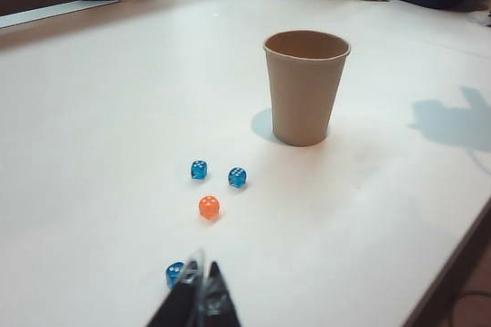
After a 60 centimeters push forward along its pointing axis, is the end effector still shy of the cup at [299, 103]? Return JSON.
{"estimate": false}
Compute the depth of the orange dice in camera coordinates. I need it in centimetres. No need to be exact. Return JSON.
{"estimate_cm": 30}
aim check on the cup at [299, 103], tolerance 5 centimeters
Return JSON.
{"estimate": false}
